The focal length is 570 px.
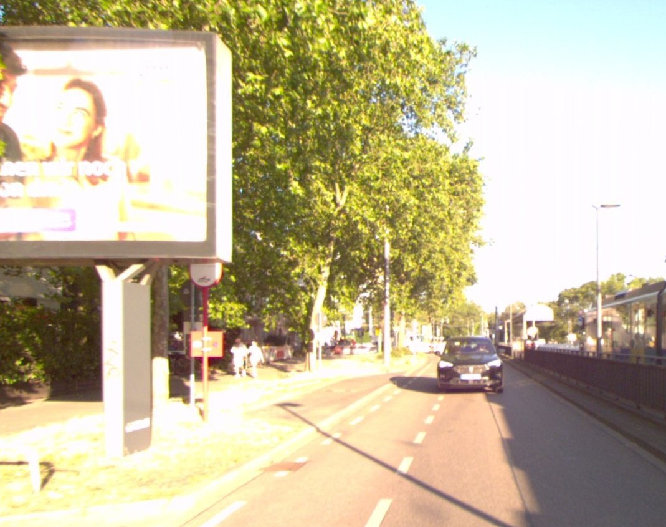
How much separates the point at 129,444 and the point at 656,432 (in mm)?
7137

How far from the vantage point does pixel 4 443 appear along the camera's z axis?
10.1m

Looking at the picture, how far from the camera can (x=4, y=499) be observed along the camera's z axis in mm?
6068

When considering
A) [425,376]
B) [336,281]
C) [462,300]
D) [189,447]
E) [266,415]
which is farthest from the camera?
[462,300]

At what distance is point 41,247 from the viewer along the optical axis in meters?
8.25

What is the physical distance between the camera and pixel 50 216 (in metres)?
8.25

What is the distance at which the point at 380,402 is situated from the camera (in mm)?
14817

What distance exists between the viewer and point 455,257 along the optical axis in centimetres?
3750

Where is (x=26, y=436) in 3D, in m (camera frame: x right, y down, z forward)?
(-5.08, 3.10, 11.13)

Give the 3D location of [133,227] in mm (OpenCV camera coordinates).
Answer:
(-2296, -373, 7969)

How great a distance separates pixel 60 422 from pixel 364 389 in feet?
27.2

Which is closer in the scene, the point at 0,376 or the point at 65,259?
the point at 65,259

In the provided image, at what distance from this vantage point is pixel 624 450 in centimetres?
703

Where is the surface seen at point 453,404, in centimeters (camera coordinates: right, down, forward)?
(307, 349, 1360)

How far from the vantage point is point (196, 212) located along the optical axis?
7.76 metres

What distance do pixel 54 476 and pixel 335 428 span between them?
4.80 m

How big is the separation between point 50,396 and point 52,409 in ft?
7.60

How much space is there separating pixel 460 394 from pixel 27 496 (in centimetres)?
1178

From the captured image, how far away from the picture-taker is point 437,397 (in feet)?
50.3

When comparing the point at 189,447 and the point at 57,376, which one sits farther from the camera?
the point at 57,376

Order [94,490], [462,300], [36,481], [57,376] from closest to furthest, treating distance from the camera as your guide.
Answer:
[94,490], [36,481], [57,376], [462,300]

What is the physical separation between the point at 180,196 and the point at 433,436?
526 centimetres
